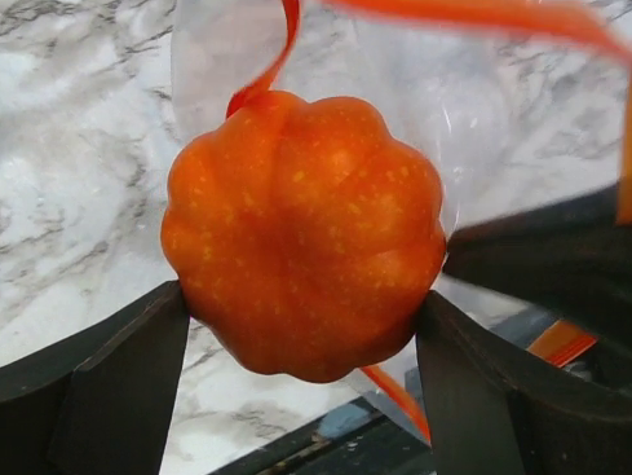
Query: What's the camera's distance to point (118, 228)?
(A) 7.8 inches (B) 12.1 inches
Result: B
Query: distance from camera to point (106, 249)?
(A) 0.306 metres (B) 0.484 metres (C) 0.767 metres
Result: A
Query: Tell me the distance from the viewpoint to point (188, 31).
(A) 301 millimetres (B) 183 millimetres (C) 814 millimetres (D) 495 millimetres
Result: A
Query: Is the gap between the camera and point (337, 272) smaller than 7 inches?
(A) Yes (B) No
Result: A
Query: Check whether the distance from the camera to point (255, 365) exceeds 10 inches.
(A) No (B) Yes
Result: A
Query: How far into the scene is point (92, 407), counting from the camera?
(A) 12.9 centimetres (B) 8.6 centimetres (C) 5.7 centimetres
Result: B
